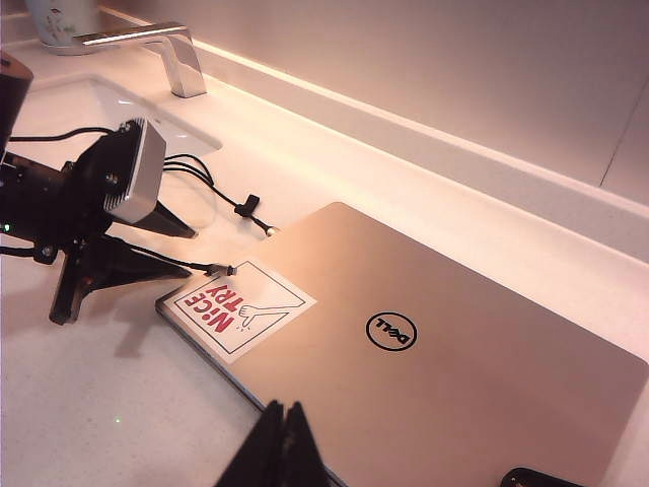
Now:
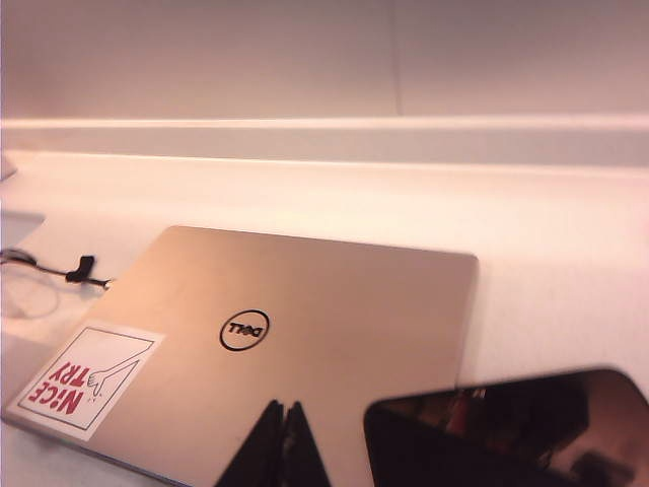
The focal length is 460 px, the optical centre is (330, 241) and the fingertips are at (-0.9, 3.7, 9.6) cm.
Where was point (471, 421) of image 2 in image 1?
out of view
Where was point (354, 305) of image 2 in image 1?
[506, 358]
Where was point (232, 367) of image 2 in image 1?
[372, 361]
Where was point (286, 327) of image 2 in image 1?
[431, 346]
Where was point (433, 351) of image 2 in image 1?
[584, 444]
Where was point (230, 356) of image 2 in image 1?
[372, 349]
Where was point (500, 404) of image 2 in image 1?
out of view
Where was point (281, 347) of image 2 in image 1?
[423, 364]
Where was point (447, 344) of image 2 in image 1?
[601, 443]
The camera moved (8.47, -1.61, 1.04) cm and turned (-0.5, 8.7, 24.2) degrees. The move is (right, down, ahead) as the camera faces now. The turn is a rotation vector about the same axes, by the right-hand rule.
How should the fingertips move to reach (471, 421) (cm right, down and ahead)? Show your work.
In image 1: out of view, so can't triangulate
Estimated depth ≈ 27.9 cm
Right of the camera = (x − centre x) × depth / focal length = (471 − 330) × 27.9 / 460 = 8.6 cm
Down from the camera = (y − centre y) × depth / focal length = (421 − 241) × 27.9 / 460 = 10.9 cm
From the fingertips = (right, down, depth) − fingertips = (8.6, 10.9, 27.9) − (-0.9, 3.7, 9.6) = (9.5, 7.2, 18.3) cm
If I closed now, would that point be between the fingertips? no
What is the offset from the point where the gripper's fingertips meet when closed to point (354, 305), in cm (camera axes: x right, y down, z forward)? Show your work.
In image 1: (506, 358)
Lens distortion: small
Corrected for the turn = (506, 358) rotated by (0.5, -8.7, -24.2) degrees = (461, 284)
Shift in x = 461 − 354 = 107 px
Pixels from centre = 461 − 330 = 131 px
Depth = (focal length × move right − pixels from centre × move ahead) / shift = (460 × 8.47 − 131 × 1.04) / 107 = (3896.2 − 136.24) / 107 = 3759.96 / 107 = 35.1 cm
Right of the camera = (x − centre x) × depth / focal length = (354 − 330) × 35.1 / 460 = 1.8 cm
Down from the camera = (y − centre y) × depth / focal length = (305 − 241) × 35.1 / 460 = 4.9 cm
From the fingertips = (right, down, depth) − fingertips = (1.8, 4.9, 35.1) − (-0.9, 3.7, 9.6) = (2.7, 1.2, 25.5) cm
If I closed now, would that point be between the fingertips? no
